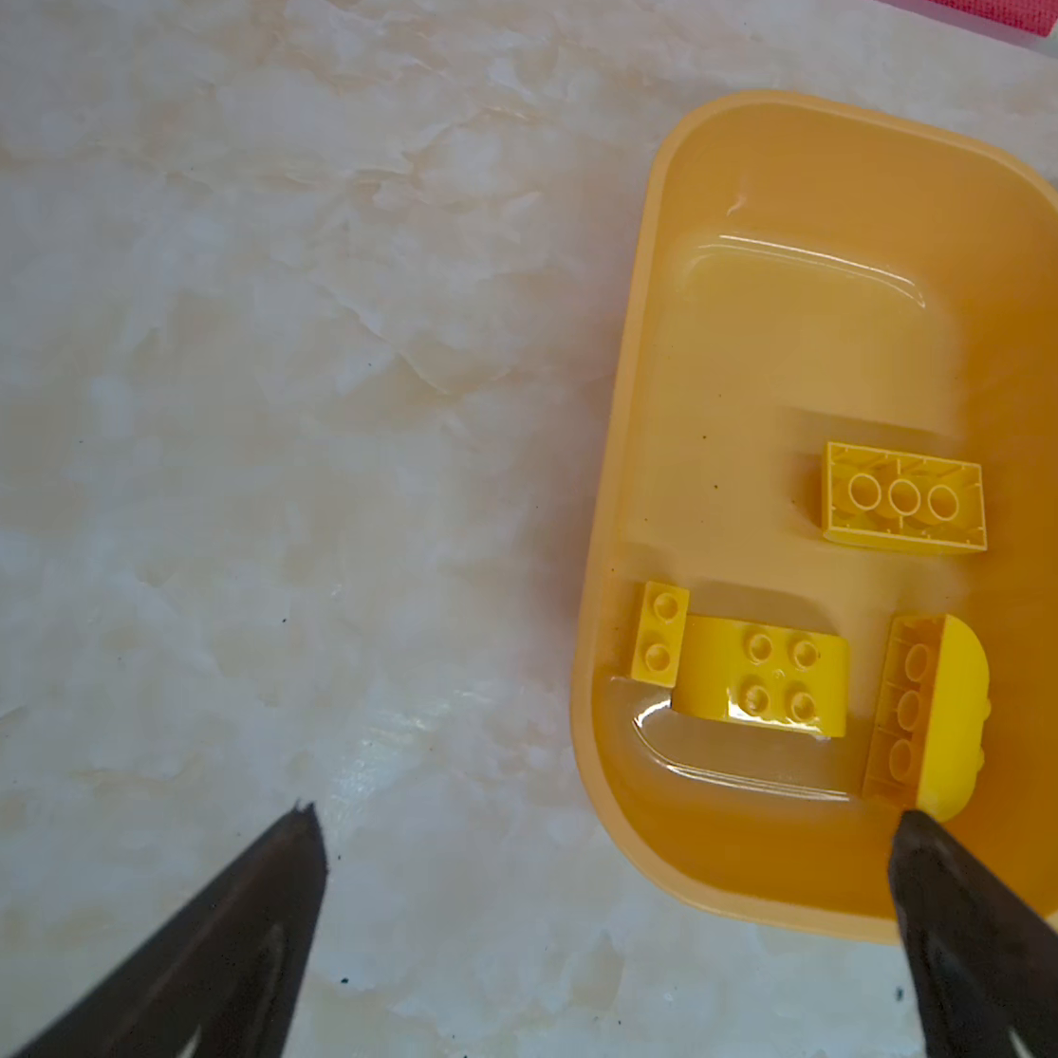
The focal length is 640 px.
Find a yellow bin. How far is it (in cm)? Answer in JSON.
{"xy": [844, 215], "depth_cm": 26.5}
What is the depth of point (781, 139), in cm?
23.8
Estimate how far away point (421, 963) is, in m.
0.20
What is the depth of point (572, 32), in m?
0.31
